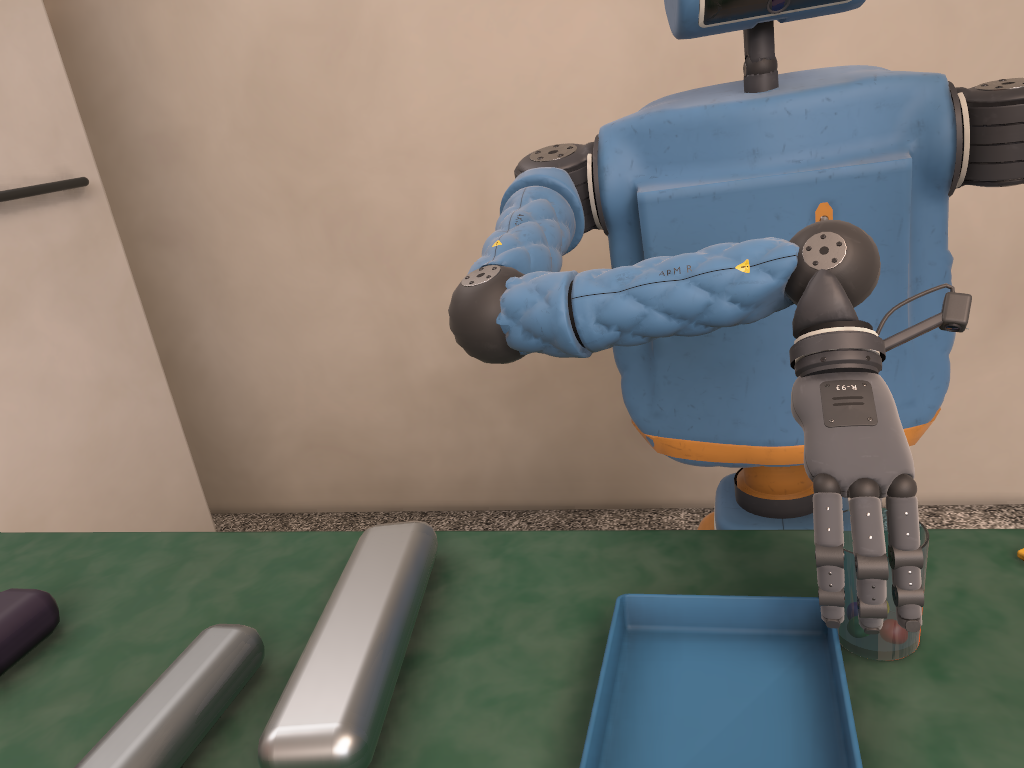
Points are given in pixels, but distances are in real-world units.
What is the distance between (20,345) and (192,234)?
94.9 centimetres

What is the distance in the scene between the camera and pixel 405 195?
231.4 centimetres

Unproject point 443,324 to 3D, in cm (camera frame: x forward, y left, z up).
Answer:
(243.6, 21.2, 18.4)

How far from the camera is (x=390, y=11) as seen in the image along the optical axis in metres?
2.134

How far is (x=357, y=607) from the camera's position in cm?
65.2

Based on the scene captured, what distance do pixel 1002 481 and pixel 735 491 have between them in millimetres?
1444

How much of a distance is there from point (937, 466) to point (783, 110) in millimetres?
1706

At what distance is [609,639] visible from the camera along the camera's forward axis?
579 millimetres

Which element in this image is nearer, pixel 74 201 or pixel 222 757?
pixel 222 757

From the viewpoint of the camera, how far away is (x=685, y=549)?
73.5 centimetres

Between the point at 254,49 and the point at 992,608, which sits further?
the point at 254,49

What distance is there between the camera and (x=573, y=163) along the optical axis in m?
0.952

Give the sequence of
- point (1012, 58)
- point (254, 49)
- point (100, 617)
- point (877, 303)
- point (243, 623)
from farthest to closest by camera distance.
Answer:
point (254, 49)
point (1012, 58)
point (877, 303)
point (100, 617)
point (243, 623)

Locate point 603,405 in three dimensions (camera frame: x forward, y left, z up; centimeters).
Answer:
(239.9, -27.9, -6.5)

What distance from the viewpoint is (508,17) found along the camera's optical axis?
6.770ft

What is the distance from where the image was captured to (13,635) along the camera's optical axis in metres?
0.721

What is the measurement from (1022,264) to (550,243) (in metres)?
1.684

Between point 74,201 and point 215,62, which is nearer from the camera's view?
point 74,201

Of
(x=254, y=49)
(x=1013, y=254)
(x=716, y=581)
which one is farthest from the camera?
(x=254, y=49)

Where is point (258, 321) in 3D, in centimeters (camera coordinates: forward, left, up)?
(260.4, 83.8, 20.7)

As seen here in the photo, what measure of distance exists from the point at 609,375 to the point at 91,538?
1626mm

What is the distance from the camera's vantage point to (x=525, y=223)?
831 millimetres

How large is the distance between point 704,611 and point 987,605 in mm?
213
